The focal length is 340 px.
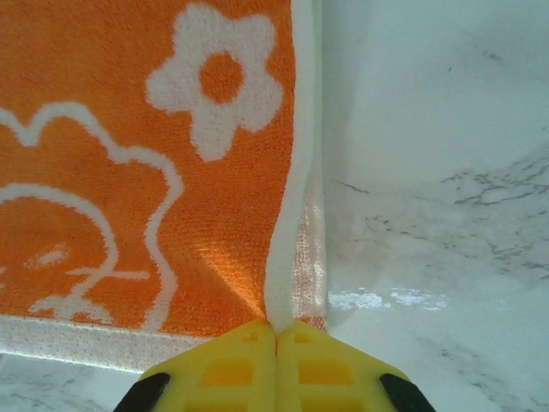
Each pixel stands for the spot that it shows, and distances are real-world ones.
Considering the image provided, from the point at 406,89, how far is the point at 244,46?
0.05 meters

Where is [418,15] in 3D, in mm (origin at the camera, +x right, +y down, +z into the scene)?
(43, -57, 99)

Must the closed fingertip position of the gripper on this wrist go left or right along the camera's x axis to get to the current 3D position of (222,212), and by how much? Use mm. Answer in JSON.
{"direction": "left", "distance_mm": 19}

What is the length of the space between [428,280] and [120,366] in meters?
0.13

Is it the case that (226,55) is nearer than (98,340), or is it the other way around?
(226,55)

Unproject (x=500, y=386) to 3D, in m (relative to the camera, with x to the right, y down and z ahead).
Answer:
(0.079, 0.062, 0.116)

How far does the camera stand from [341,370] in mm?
69

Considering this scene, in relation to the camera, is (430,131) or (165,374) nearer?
(165,374)

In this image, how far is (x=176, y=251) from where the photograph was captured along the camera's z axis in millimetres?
129

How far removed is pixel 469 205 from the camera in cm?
10.7

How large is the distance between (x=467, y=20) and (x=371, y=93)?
32 mm

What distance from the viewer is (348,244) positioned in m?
0.12

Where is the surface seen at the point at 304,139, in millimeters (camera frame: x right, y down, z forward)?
(10, -23, 110)

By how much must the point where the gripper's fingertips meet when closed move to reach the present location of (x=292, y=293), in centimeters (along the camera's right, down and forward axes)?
(0.6, -0.5, 3.2)

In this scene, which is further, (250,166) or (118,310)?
(118,310)

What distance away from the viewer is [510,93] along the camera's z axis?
97mm

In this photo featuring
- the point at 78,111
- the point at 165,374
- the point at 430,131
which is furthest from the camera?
the point at 78,111

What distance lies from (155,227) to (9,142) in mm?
76

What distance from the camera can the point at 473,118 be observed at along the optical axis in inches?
3.97

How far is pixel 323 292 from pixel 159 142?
8.2 centimetres

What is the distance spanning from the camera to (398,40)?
0.10 metres

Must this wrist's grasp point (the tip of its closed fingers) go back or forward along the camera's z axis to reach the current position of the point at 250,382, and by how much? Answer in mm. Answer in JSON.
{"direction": "back", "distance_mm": 31}

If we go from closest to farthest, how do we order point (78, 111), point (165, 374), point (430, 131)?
point (165, 374) → point (430, 131) → point (78, 111)

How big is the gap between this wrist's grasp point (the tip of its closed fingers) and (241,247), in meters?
0.03

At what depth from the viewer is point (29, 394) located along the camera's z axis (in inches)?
7.57

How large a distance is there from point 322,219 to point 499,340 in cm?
7.2

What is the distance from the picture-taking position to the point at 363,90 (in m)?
0.11
